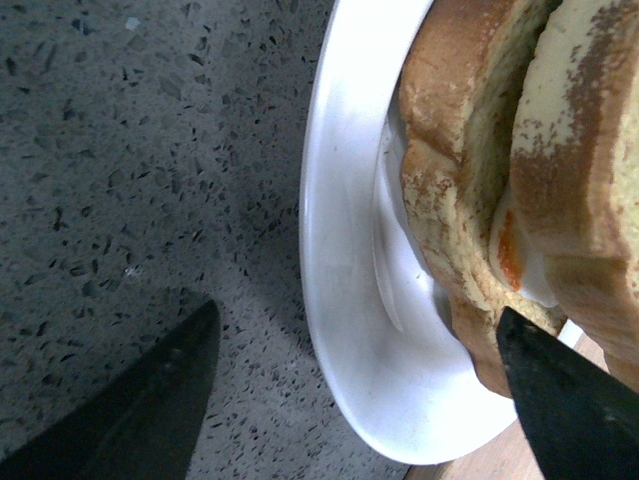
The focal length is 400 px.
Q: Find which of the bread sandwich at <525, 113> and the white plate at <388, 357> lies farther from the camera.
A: white plate
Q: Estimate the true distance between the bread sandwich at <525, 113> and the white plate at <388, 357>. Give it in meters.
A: 0.069
